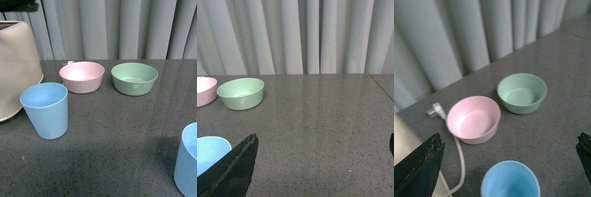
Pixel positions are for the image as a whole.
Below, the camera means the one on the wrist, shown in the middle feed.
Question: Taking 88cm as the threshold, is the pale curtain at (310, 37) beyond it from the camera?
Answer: no

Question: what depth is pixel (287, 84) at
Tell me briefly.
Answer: The depth is 55.4cm.

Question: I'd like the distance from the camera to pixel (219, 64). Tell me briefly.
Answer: I'd estimate 67.3cm.

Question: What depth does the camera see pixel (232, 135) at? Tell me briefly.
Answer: I'd say 34.2cm.

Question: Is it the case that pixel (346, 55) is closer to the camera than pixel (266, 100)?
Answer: no

